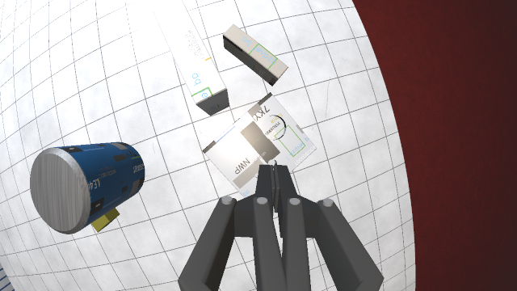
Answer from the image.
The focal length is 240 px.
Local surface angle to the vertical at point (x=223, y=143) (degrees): 90 deg
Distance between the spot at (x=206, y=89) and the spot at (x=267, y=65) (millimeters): 88 millimetres
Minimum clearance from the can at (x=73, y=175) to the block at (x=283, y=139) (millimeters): 73 millimetres
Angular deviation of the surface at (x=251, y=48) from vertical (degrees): 89 deg
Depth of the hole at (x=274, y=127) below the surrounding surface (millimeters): 8 millimetres
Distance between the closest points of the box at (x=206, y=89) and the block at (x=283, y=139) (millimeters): 18 millimetres
